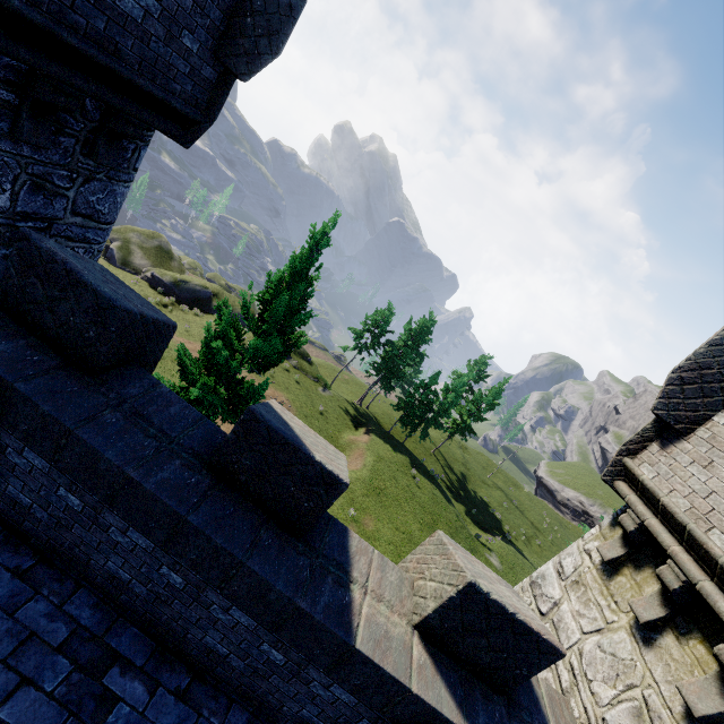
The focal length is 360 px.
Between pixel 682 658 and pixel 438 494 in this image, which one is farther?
pixel 438 494

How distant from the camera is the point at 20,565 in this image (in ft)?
12.5

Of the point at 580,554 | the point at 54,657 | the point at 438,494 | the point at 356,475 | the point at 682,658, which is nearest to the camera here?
the point at 54,657

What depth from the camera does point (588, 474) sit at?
2697 inches

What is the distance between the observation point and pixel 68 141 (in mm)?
4863

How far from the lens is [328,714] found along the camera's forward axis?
3.88 m

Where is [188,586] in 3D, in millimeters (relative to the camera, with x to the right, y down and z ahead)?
(-1800, 2327, 3752)

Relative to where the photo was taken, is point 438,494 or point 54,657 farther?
point 438,494

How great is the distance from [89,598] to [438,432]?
52.5 m

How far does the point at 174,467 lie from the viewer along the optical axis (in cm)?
384

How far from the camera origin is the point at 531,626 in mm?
3895

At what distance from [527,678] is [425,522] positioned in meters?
26.1

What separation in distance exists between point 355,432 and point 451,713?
108ft

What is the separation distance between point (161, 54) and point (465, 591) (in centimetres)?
739

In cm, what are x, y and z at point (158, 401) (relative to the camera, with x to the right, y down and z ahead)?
(-248, 48, 442)

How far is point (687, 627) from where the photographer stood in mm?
4312

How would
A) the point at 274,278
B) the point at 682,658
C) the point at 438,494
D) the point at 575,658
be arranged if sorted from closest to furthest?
the point at 682,658
the point at 575,658
the point at 274,278
the point at 438,494

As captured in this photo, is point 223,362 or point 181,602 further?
point 223,362

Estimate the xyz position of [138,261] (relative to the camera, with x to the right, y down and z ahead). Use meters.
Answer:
(-26.04, -11.67, 42.19)

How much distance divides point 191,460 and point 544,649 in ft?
14.3

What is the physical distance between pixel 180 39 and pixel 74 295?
3653mm

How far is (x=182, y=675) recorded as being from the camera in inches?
155

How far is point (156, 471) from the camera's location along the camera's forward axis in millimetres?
3682
